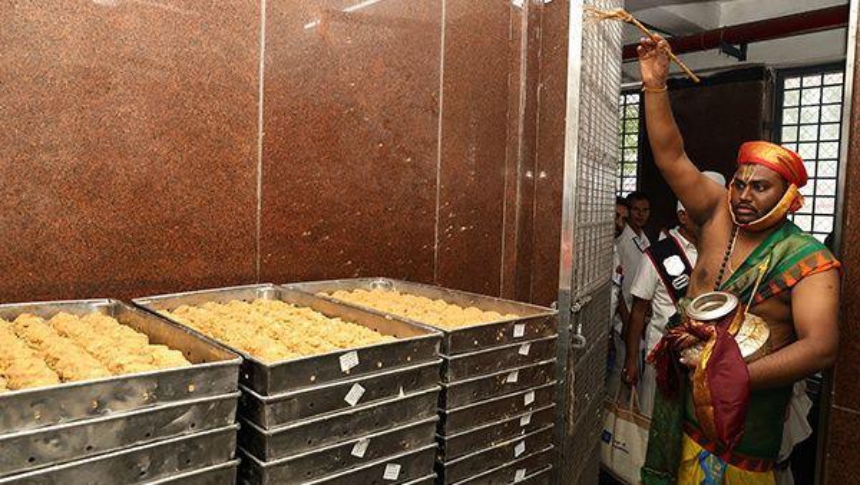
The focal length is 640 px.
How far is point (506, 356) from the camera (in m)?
2.148
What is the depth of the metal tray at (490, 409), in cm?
216.4
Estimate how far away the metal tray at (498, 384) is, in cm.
215.6
